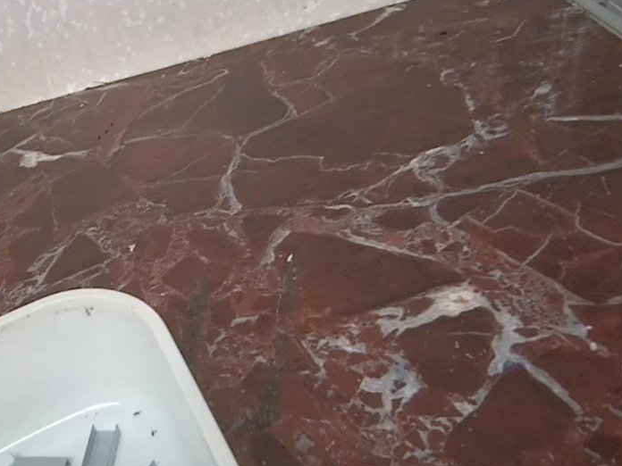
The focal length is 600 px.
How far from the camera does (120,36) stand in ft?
1.876

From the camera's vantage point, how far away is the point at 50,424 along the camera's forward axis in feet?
0.900

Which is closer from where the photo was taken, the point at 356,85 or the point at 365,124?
the point at 365,124

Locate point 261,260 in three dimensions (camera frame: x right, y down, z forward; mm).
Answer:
(-32, 15, 358)

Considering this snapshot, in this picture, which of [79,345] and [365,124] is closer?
[79,345]

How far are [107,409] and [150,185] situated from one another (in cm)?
18.3

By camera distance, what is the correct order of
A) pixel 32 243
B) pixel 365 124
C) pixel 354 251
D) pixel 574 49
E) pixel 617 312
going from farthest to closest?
pixel 574 49
pixel 365 124
pixel 32 243
pixel 354 251
pixel 617 312

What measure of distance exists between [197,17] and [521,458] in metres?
0.462

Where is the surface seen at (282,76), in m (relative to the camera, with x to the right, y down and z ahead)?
(-0.028, -0.121, 0.512)

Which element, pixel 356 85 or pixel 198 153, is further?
pixel 356 85

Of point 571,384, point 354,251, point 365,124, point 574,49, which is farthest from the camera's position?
point 574,49

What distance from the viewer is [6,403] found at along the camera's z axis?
0.261 meters

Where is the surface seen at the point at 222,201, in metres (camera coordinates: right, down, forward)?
(-0.061, -0.020, 0.400)

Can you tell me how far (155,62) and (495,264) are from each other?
0.396 m

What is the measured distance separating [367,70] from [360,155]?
0.348 ft

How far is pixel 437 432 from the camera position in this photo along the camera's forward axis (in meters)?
0.274

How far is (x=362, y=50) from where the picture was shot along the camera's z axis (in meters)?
0.521

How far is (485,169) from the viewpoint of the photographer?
39.6 centimetres

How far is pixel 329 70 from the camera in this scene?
1.662ft

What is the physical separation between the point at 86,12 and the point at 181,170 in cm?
23.4

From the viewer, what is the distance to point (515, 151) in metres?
0.406

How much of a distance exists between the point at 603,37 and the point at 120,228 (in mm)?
352

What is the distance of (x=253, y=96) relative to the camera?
492 mm
